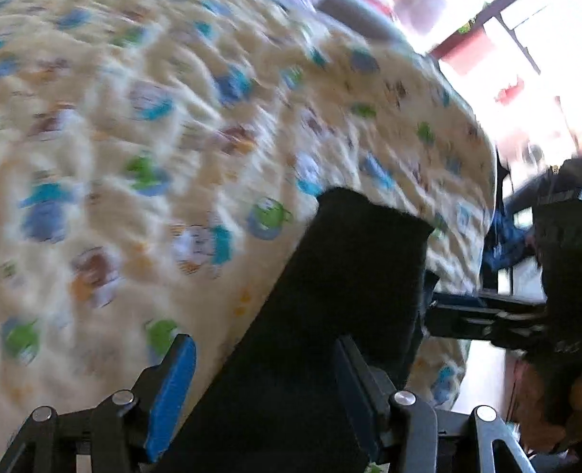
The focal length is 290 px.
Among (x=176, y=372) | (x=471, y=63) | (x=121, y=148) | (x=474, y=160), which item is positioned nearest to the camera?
(x=176, y=372)

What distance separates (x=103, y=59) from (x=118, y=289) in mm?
155

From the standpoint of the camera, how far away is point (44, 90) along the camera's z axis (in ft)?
0.393

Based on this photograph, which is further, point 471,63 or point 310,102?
point 471,63

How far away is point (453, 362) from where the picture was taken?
0.666 feet

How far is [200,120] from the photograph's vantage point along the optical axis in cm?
16.7

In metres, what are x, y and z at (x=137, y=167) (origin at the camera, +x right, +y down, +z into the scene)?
(-0.083, -0.040, 0.142)

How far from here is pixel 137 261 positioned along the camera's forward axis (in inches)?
5.17

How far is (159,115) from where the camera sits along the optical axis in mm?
154

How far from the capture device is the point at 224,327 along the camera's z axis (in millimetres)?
141

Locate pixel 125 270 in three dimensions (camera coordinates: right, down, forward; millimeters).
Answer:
(-81, 16, 127)

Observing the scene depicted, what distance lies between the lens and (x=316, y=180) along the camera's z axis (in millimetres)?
191

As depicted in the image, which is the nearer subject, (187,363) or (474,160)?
(187,363)

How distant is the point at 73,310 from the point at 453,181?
13.05 inches

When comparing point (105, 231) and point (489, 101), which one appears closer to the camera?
point (105, 231)

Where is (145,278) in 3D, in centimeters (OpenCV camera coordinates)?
(-7.1, 2.0, 13.1)

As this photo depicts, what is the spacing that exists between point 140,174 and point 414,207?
20.1 centimetres

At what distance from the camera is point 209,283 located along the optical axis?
14.4 centimetres

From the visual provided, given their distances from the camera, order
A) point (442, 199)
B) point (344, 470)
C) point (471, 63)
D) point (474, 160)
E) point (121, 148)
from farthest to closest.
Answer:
point (471, 63) → point (474, 160) → point (442, 199) → point (121, 148) → point (344, 470)

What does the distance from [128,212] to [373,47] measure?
278 millimetres

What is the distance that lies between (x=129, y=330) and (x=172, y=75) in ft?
0.523

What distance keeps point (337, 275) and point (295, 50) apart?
0.639 ft

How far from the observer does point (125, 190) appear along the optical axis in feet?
0.448
